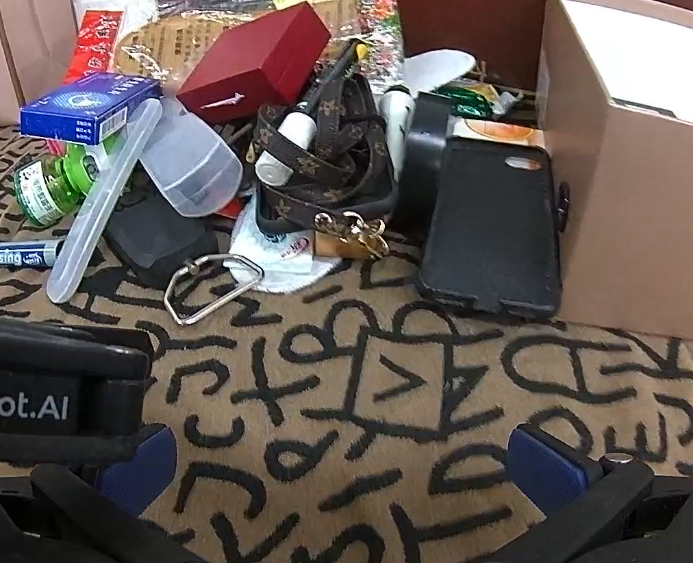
> depth of the spot at (563,7)
A rough figure will do. Spell it out.
Two hundred seventy-two millimetres.
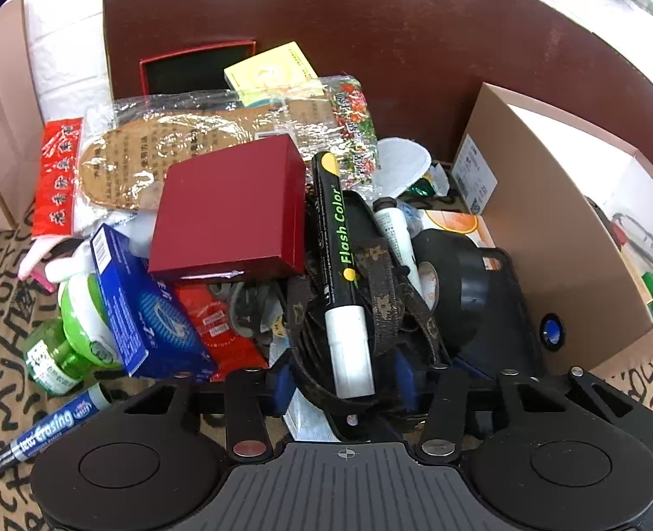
> depth of the spot at (477,230)
A rough figure will do. Spell it out.
Two hundred sixty millimetres.
